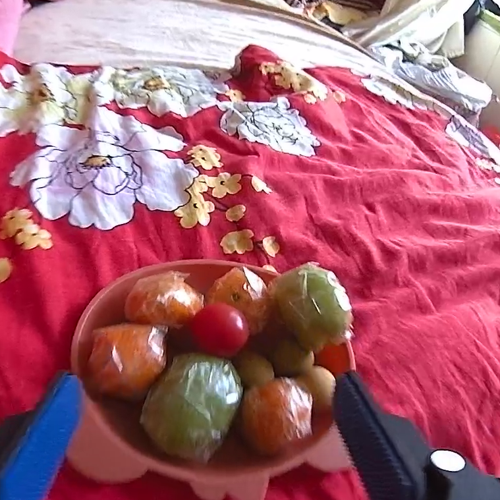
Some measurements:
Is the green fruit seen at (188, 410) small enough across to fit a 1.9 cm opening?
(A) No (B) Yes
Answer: A
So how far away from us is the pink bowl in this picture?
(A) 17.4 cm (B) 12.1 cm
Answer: A
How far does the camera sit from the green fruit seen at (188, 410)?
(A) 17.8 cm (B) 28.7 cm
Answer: A
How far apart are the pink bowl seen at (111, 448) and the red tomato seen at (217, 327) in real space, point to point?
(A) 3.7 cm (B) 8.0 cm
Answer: B
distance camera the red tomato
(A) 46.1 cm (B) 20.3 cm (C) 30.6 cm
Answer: B
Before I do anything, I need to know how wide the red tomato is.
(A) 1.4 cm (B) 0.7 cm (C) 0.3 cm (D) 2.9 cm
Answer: D
